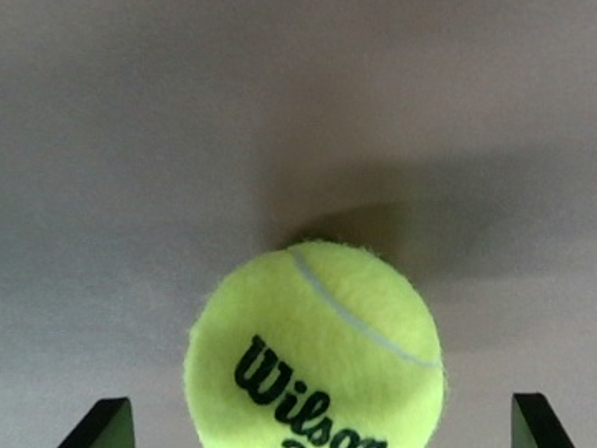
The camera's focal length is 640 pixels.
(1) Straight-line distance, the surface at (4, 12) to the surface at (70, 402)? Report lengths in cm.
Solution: About 16.7 cm apart.
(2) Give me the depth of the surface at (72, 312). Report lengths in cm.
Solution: 23.0 cm from the camera.
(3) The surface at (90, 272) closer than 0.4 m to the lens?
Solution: yes
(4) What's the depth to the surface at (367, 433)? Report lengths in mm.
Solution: Roughly 146 mm.
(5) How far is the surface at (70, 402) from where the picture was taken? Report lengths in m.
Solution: Close to 0.269 m.
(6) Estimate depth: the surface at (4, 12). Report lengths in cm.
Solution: The camera is 15.4 cm from the surface at (4, 12).
